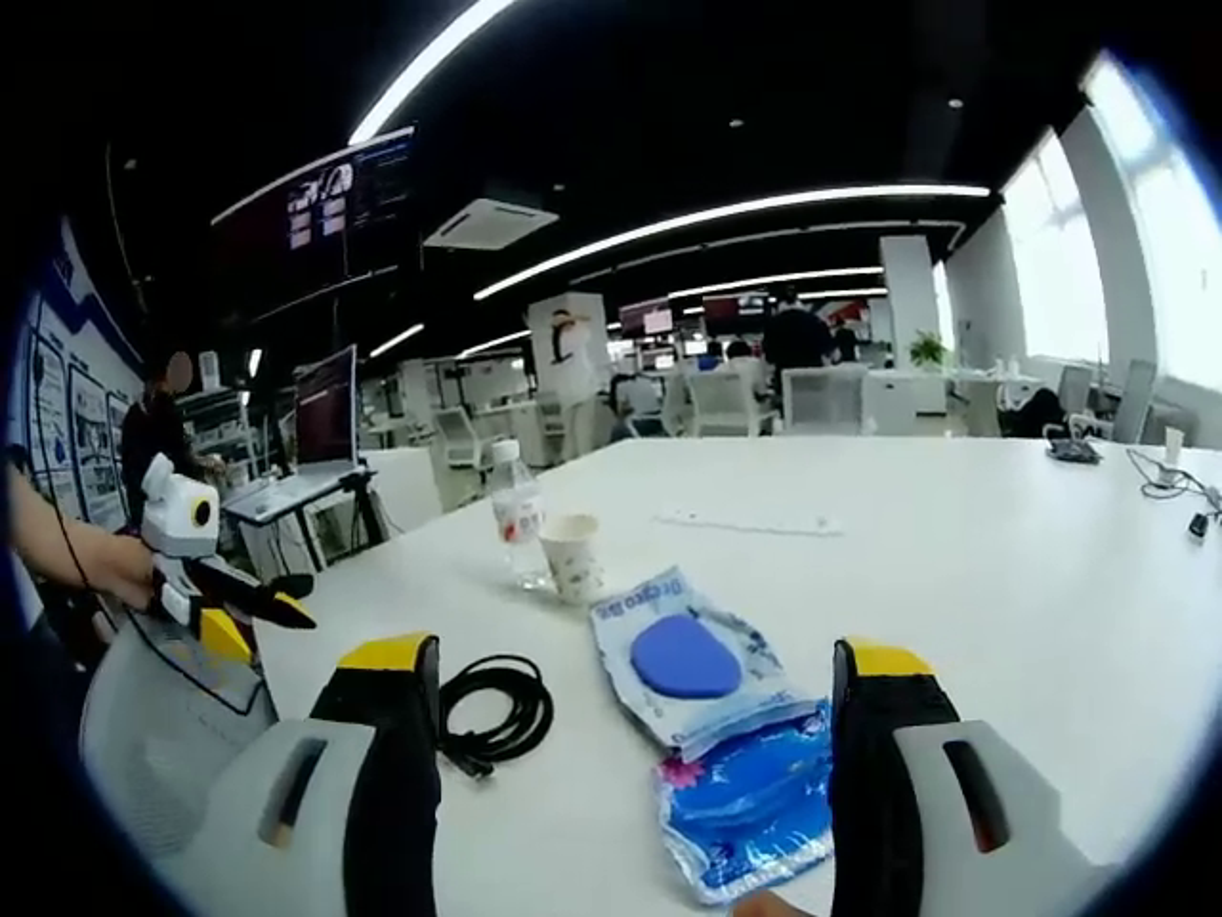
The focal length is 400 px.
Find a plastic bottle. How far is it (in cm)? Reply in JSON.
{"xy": [510, 486], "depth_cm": 44.1}
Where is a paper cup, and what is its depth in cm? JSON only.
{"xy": [569, 549], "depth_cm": 39.5}
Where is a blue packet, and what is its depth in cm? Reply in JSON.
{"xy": [753, 778], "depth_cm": 17.1}
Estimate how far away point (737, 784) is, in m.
0.169
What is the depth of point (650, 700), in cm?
26.0
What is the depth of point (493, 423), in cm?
484.4
